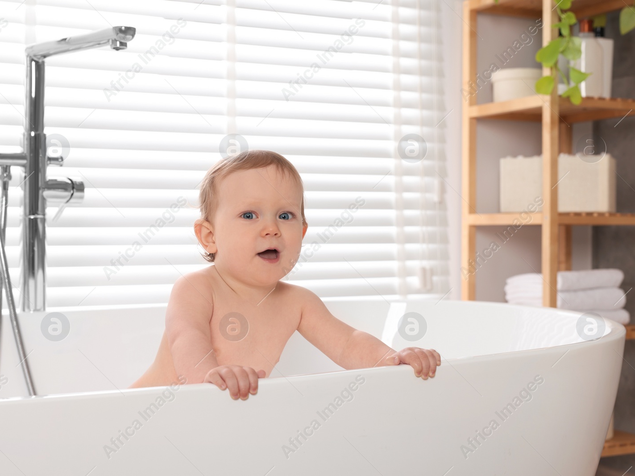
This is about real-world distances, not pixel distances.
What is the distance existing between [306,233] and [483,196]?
55 cm

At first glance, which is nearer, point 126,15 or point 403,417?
point 403,417

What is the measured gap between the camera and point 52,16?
1.47 m

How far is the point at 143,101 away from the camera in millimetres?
1540

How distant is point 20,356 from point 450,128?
127 centimetres

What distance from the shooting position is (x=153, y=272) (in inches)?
60.9

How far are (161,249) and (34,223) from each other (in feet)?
1.19

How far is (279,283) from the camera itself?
108 cm

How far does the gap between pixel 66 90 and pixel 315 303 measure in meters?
0.83

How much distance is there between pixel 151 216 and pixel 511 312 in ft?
2.75

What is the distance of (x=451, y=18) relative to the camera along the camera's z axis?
6.12ft

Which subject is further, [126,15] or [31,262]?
[126,15]

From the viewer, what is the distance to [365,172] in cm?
175

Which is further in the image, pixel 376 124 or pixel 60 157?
pixel 376 124

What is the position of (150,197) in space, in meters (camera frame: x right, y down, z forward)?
(-0.39, -0.09, 1.54)

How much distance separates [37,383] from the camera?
1181 millimetres

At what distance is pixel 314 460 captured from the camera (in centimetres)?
67

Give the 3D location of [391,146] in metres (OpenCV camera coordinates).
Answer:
(0.20, -0.25, 1.79)

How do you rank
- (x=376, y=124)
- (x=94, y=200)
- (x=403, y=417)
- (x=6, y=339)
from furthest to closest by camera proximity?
(x=376, y=124) > (x=94, y=200) > (x=6, y=339) > (x=403, y=417)

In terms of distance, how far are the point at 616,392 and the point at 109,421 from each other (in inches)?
27.1

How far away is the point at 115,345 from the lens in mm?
1236

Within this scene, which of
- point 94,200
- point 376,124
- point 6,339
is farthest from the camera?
point 376,124

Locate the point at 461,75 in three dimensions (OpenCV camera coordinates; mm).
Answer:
(415, -469, 1876)
